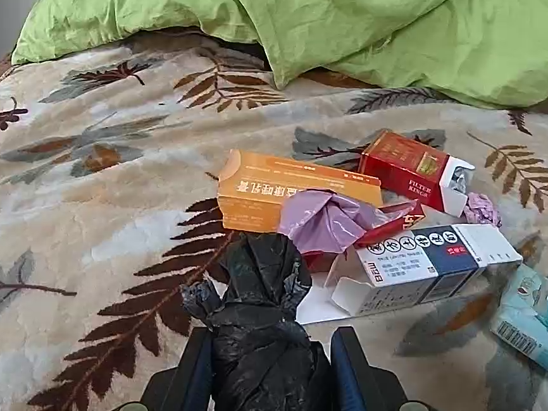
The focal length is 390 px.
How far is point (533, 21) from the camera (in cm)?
42.3
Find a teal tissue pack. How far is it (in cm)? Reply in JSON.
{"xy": [536, 317], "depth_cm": 18.1}
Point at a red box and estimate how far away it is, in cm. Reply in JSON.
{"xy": [410, 168], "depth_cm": 28.3}
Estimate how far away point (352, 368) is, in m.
0.095
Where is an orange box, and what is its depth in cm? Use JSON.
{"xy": [255, 183], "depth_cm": 24.2}
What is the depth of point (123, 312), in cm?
19.2
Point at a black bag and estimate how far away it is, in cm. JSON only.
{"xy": [273, 385], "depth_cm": 9.6}
